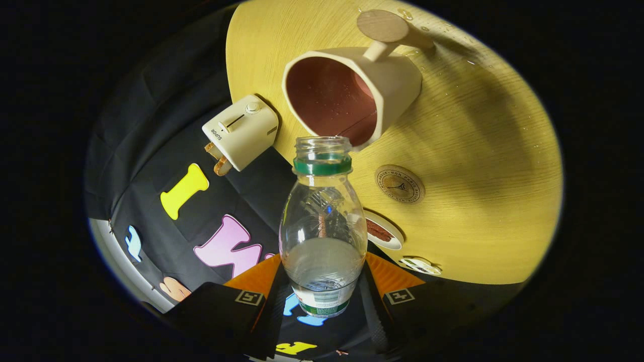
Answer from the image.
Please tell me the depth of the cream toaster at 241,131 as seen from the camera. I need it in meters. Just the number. 0.307
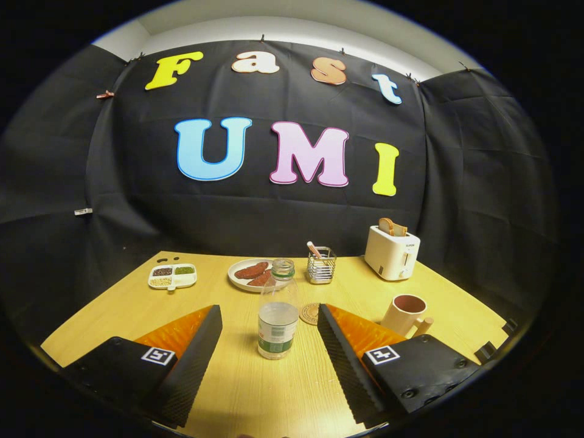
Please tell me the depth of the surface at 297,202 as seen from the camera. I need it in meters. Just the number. 0.826
